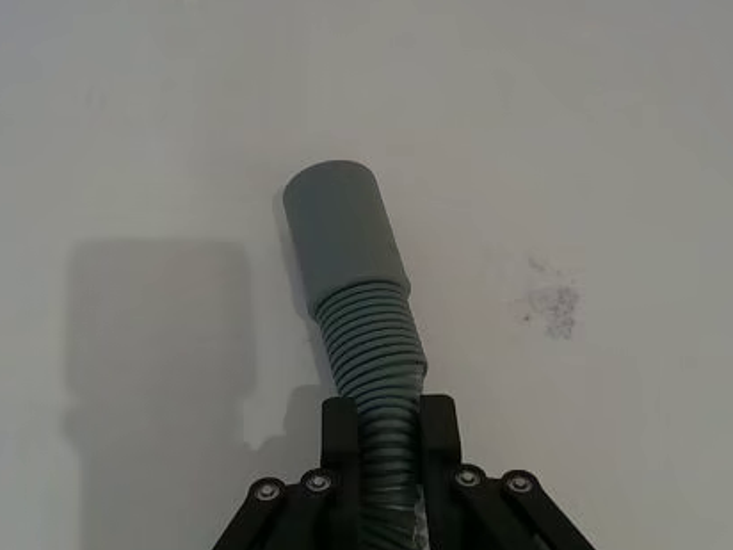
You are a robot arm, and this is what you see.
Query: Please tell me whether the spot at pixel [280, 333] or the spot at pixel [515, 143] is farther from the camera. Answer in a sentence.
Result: When the spot at pixel [280, 333] and the spot at pixel [515, 143] are compared by camera distance, the farther is the spot at pixel [515, 143].
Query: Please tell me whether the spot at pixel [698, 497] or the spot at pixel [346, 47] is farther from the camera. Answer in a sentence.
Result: When the spot at pixel [698, 497] and the spot at pixel [346, 47] are compared by camera distance, the farther is the spot at pixel [346, 47].
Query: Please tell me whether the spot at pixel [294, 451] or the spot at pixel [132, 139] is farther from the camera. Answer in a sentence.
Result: When the spot at pixel [294, 451] and the spot at pixel [132, 139] are compared by camera distance, the farther is the spot at pixel [132, 139].
